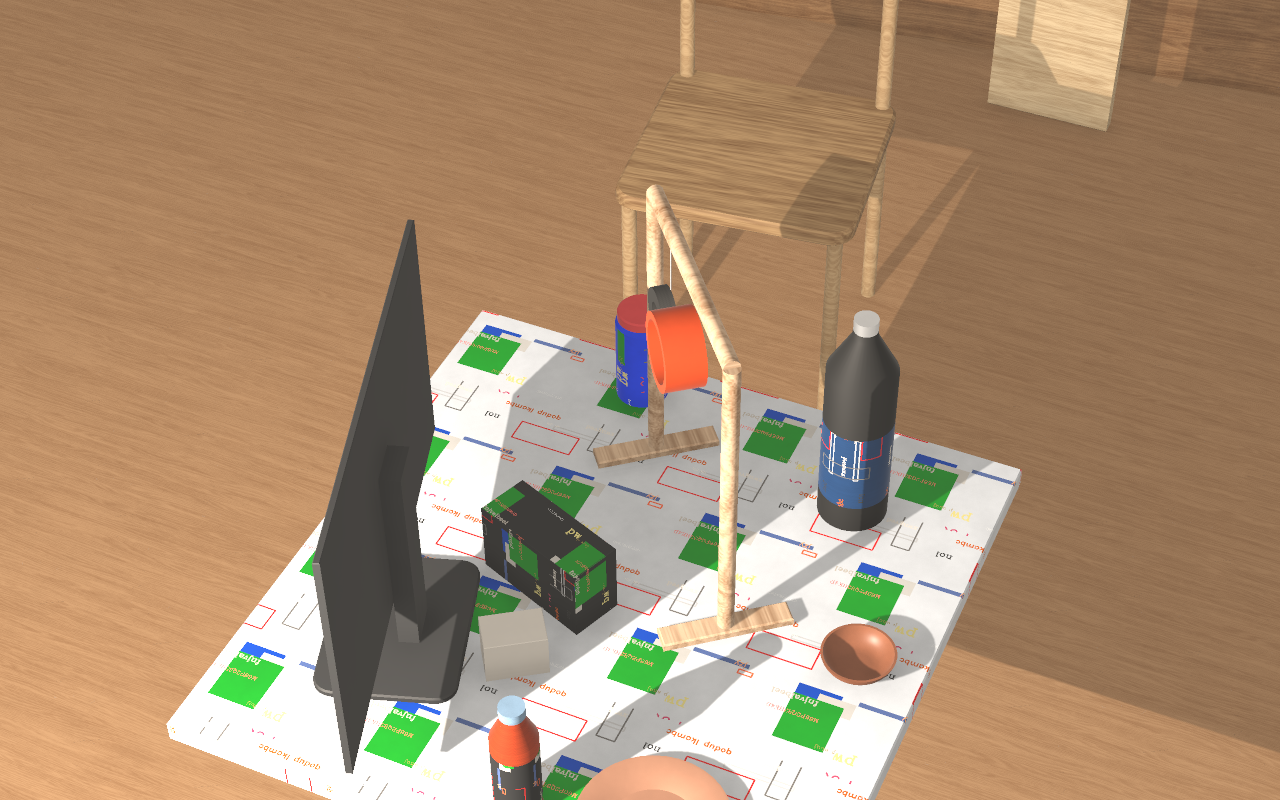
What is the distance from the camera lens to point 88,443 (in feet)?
13.810

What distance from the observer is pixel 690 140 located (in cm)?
411.7

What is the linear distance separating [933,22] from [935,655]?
109.03 inches

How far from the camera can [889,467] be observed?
2.732 metres

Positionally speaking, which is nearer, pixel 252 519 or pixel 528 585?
pixel 528 585

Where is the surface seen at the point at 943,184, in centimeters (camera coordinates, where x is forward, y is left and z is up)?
(476.1, -64.5, 45.8)

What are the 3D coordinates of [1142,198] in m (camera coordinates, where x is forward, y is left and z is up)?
(4.719, -1.059, 0.424)

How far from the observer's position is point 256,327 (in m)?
4.445

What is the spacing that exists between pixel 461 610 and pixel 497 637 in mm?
110

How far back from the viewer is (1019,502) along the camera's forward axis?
160.41 inches

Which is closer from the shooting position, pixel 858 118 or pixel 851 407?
pixel 851 407

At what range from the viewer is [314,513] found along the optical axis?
407.1 centimetres

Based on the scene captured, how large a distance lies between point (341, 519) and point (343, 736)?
0.254m

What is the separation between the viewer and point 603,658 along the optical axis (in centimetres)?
262.8

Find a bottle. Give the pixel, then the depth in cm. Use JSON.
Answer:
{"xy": [858, 428], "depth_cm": 265.2}

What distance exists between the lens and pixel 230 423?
424.5 centimetres

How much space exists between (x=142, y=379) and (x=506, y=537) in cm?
187.2

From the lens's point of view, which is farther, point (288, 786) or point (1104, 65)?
point (1104, 65)
